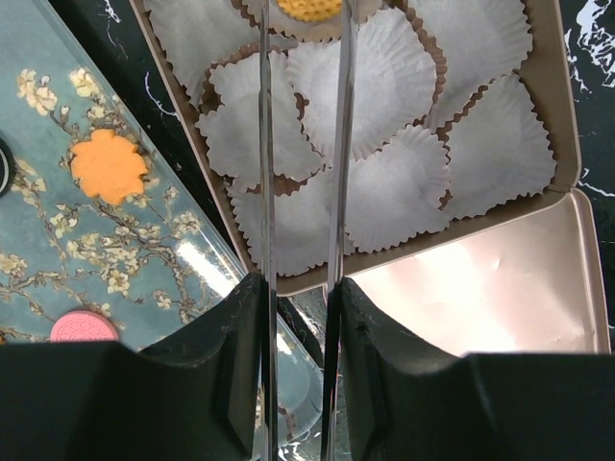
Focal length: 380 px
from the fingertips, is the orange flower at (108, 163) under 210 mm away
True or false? true
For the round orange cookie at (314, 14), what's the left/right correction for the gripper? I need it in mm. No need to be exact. right: 4
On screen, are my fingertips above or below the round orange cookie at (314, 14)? below
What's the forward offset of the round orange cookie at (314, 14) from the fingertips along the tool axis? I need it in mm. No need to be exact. 144
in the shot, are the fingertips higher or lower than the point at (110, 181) lower
